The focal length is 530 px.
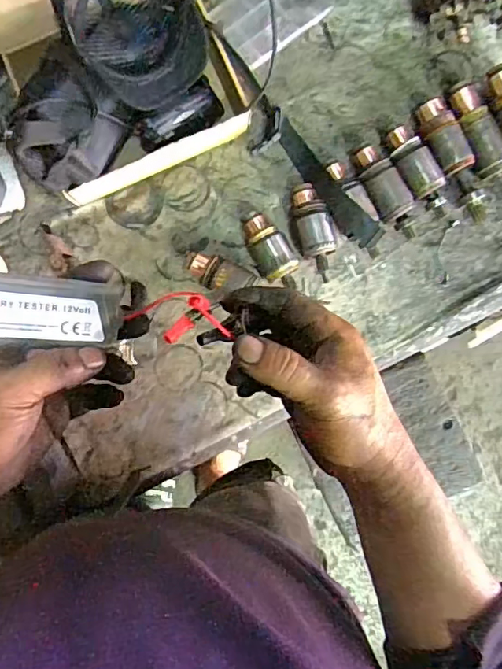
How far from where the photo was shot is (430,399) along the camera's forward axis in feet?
2.707

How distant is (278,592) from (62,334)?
0.198m

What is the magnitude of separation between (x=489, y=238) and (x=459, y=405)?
0.647 meters

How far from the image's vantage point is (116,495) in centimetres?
73.4

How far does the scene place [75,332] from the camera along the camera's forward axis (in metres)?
0.329

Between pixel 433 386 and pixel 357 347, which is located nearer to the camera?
pixel 357 347

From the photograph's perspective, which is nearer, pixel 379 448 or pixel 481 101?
pixel 379 448

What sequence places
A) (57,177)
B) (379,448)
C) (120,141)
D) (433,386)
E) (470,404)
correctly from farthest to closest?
(470,404) > (433,386) > (120,141) > (57,177) > (379,448)

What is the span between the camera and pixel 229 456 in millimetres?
1254

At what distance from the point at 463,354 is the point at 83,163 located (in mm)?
980

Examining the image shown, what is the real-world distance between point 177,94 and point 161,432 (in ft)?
1.493

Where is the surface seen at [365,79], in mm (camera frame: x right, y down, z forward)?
(166, -371, 766)

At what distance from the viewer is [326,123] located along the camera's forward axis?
2.520ft

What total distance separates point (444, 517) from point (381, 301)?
0.496 metres

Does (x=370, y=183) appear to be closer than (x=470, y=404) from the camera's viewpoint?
Yes

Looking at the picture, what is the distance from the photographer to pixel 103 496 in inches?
28.89

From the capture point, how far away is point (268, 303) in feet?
1.141

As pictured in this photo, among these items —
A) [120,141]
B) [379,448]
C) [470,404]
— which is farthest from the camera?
[470,404]

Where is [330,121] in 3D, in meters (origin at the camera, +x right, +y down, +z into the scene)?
(0.116, -0.310, 0.768)

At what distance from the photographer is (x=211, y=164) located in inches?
29.84

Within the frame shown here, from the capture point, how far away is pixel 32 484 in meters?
0.642

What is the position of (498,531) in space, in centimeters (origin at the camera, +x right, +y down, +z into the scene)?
(61.8, 49.2, 131.7)

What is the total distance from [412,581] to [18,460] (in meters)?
0.255
